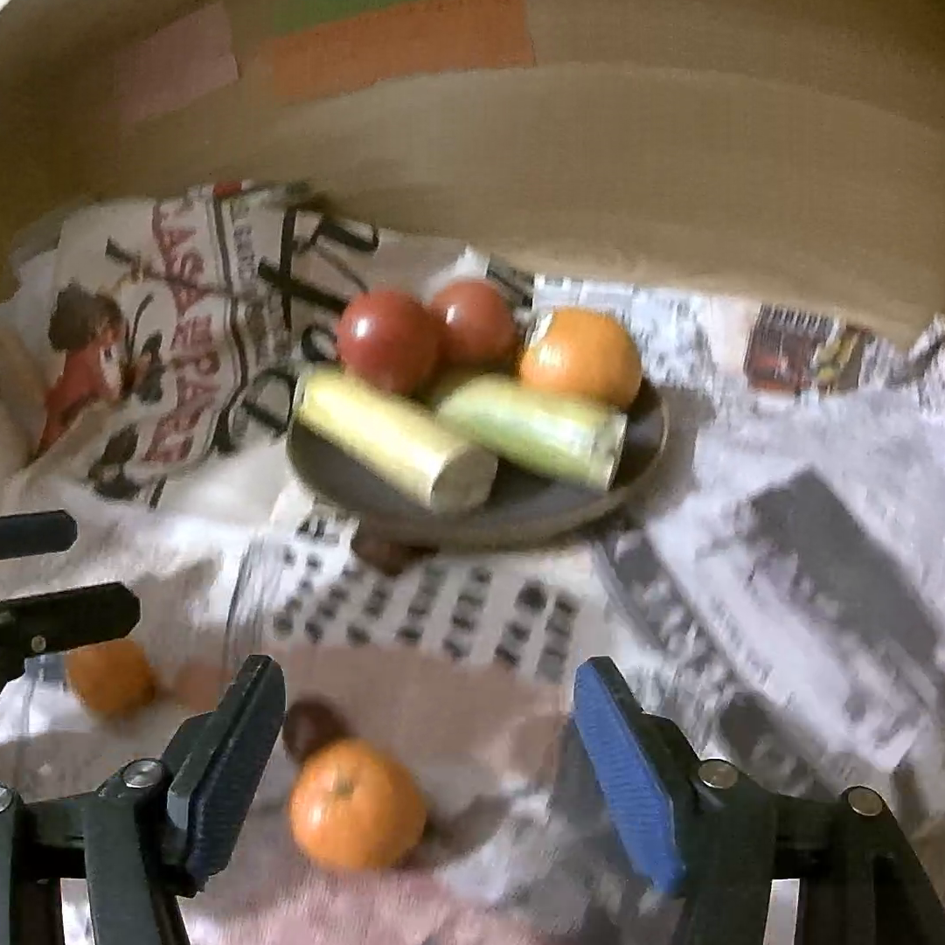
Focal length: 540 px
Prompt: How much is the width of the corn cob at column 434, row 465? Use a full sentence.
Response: The width across the corn cob at column 434, row 465 works out to 3.6 cm.

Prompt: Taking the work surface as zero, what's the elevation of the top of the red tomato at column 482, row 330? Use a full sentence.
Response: The top of the red tomato at column 482, row 330 is 8.1 cm above the work surface.

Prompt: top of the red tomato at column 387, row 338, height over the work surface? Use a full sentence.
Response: Measured up from the work surface, the highest point of the red tomato at column 387, row 338 is at 8.7 cm.

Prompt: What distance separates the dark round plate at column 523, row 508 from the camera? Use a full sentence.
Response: The dark round plate at column 523, row 508 lies at roughly 22.8 cm from the camera.

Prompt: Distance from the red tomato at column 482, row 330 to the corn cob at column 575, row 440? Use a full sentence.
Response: The distance of the corn cob at column 575, row 440 from the red tomato at column 482, row 330 is about 7.3 cm.

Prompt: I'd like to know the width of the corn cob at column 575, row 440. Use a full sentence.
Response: The true width of the corn cob at column 575, row 440 is 3.3 cm.

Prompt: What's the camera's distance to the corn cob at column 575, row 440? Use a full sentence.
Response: The z-distance from the camera to the corn cob at column 575, row 440 is 20.6 cm.

